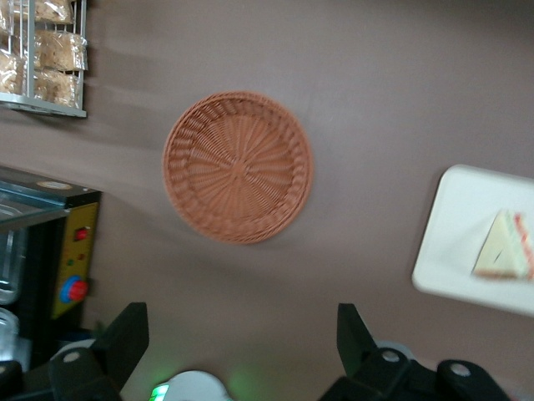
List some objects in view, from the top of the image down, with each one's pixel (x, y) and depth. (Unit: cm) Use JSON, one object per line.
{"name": "plastic wrapped bread", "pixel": [61, 51], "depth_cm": 61.6}
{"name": "plastic wrapped bread", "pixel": [59, 88], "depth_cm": 62.3}
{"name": "gray metal wire rack", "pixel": [27, 101], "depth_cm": 52.7}
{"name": "round brown wicker basket", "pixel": [238, 166], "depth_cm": 66.7}
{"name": "white rectangular plate", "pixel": [467, 201], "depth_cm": 66.0}
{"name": "black yellow machine", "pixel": [47, 225], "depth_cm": 58.2}

